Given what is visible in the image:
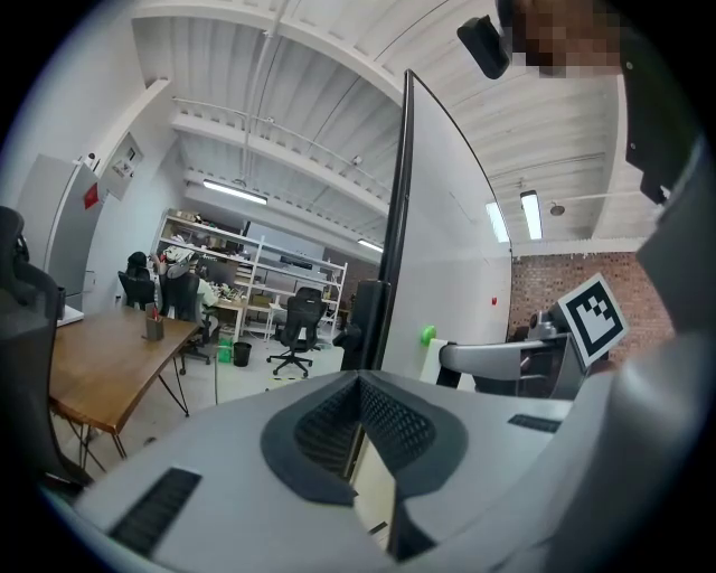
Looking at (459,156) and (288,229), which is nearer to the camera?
(459,156)

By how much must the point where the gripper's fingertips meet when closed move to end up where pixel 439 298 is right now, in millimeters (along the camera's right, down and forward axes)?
(130, -31, 163)

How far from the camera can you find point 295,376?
230.0cm

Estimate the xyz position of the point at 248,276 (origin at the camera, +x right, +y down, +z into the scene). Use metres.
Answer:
(-2.357, -0.178, 3.265)

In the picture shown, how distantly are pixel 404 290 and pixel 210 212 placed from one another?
629.2 cm

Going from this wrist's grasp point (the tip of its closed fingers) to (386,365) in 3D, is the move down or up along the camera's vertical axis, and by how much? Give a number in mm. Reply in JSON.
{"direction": "down", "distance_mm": 47}

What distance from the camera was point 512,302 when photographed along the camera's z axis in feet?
9.494

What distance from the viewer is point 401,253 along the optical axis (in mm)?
209

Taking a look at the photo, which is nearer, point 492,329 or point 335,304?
point 492,329

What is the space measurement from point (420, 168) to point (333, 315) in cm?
489.5

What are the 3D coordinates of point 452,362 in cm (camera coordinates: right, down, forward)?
(9.7, 8.0, 15.3)

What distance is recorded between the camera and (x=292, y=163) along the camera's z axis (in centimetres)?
216.6

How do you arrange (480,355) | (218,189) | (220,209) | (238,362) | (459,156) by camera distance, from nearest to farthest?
(480,355) < (459,156) < (238,362) < (218,189) < (220,209)

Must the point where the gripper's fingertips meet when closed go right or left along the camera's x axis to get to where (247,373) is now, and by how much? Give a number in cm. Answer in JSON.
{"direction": "left", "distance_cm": 156.5}

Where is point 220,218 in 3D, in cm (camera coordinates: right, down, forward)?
(-449.1, -217.5, 441.3)

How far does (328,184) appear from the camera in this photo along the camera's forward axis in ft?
8.495

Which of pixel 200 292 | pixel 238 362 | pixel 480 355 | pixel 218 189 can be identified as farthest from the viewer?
pixel 218 189

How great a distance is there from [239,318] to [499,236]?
3.069 metres

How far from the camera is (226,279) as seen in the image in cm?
277.5

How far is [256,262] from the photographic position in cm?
328.5

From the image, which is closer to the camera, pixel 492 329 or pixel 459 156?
pixel 459 156

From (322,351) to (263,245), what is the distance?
276.7 cm

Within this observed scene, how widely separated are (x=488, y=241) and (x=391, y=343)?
0.578m

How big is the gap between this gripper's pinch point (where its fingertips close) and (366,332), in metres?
0.061

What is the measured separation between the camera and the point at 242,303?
2.465 metres

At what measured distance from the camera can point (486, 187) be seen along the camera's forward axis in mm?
573

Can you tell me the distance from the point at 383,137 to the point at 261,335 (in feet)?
14.068
